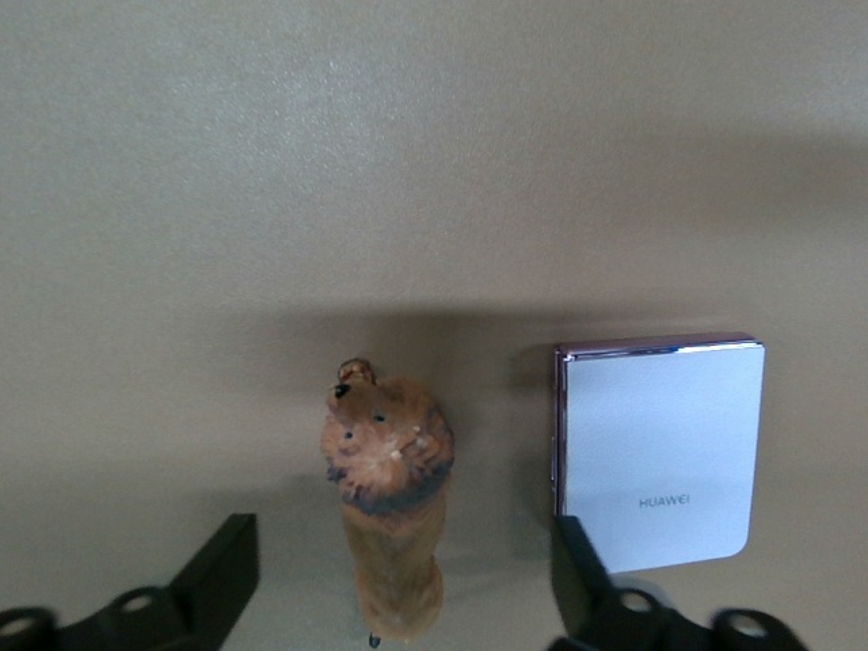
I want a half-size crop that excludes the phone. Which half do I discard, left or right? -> right
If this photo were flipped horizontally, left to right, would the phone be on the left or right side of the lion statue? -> left
